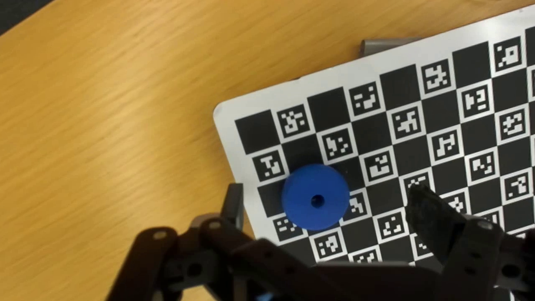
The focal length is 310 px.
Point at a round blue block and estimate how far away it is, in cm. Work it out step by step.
Position in the image: (314, 197)
Edge pixels: (281, 197), (349, 197)
Apparent span = 349 - 281 = 68 px
Actual span ≈ 3.7 cm
Distance from the camera = focal length * actual span / apparent span = 310 * 3.7 / 68 = 16.9 cm
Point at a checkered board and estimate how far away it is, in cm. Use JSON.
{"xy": [415, 115], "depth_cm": 16.9}
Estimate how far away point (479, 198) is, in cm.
18.7
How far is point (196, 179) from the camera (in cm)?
18.9
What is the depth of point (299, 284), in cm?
7.7
